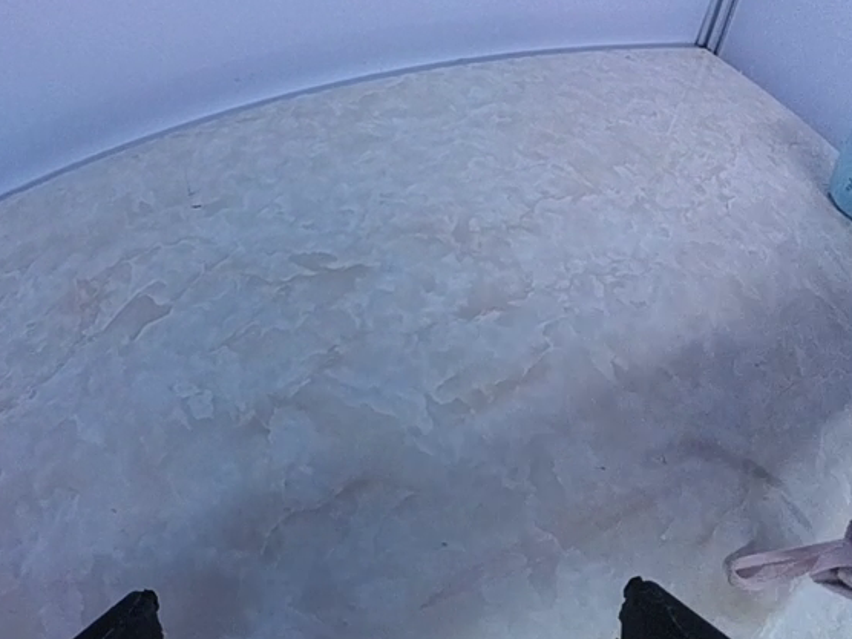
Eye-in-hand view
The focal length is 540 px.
Would a 200 mm advance of the TCP along its approach vector fall short of the bundled pale pink umbrella at (834, 563)? Answer yes or no.

No

Does pointing the jaws straight at the bundled pale pink umbrella at (834, 563) require an upward or a downward shift in the gripper camera image?

down

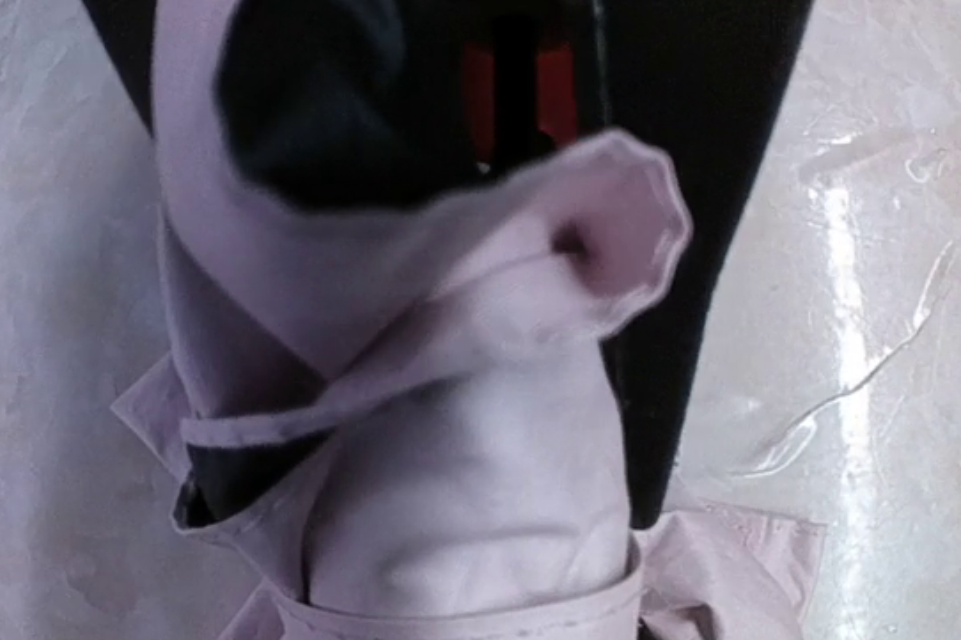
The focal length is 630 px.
Does pointing the jaws straight at the fabric at (447, 555) require an upward or a downward shift in the gripper camera image?

up

